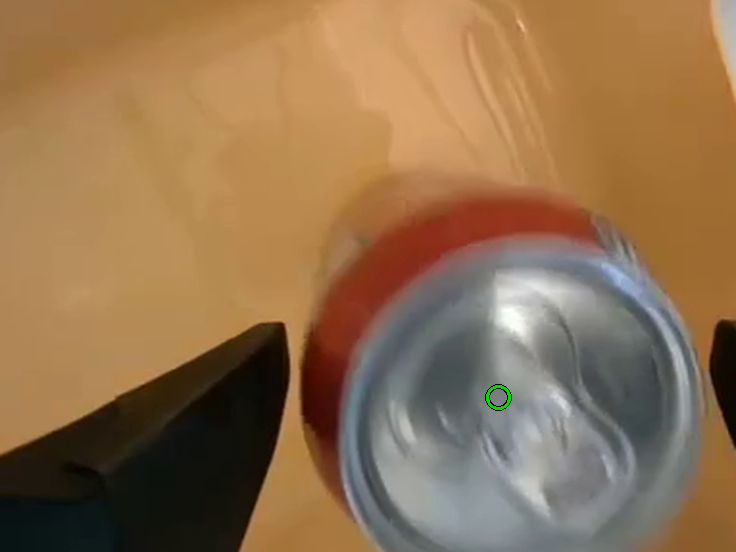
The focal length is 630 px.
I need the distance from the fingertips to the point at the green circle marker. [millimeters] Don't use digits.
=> Fifteen millimetres
